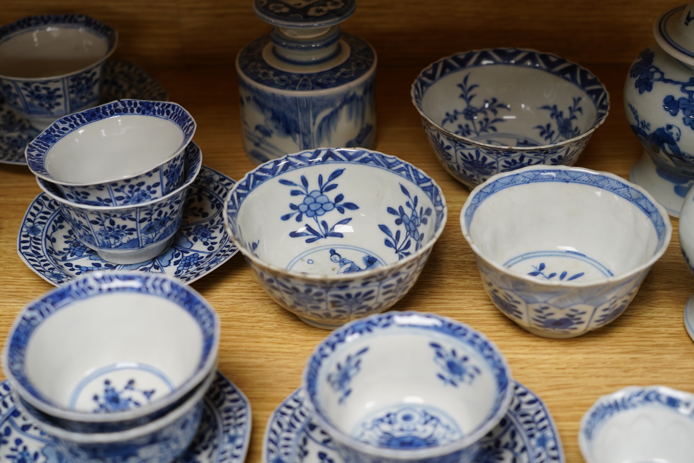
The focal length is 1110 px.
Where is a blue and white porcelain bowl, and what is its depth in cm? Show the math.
Location: (336, 231)
Endpoints: (228, 231), (443, 229)
Apparent span = √((443 − 228)² + (231 − 229)²) = 215 px
Actual span ≈ 10.7 cm
Distance = focal length × actual span ÷ apparent span = 1110 × 10.7 ÷ 215 = 55.2 cm
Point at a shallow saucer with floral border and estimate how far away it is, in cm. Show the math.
Location: (177, 259)
Endpoints: (16, 249), (223, 228)
Apparent span = √((223 − 16)² + (249 − 228)²) = 208 px
Actual span ≈ 10.5 cm
Distance = focal length × actual span ÷ apparent span = 1110 × 10.5 ÷ 208 = 56.0 cm
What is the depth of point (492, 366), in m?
0.442
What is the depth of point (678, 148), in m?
0.543
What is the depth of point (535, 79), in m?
0.631
